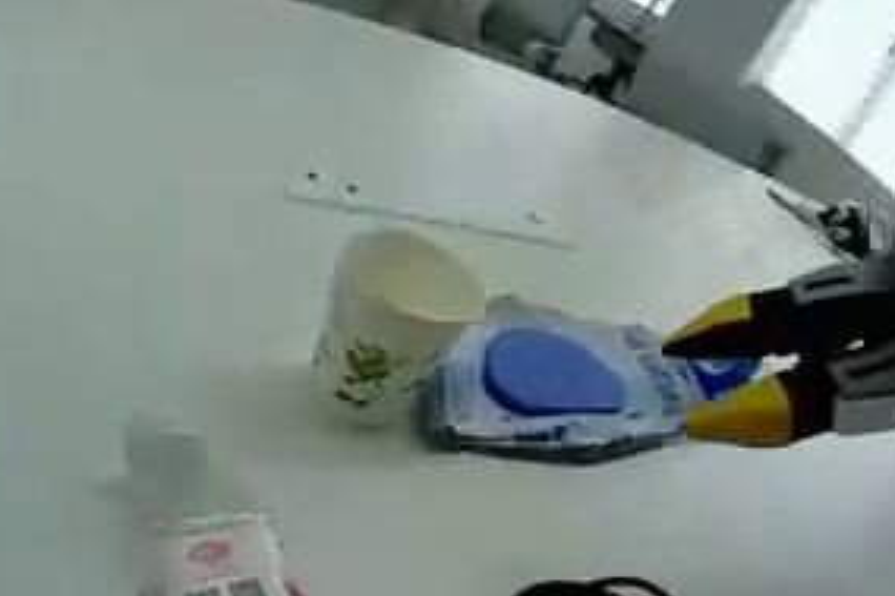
Check whether the width of the paper cup is under 1in. Answer: No.
how long is the paper cup actually, not in the image
[inches] Use a full sentence. Answer: From one end to the other, the paper cup is roughly 3.6in.
How far is the paper cup from me, looking through this camera? [inches] Use a full sentence. Answer: The paper cup has a depth from the camera of 11.2in.
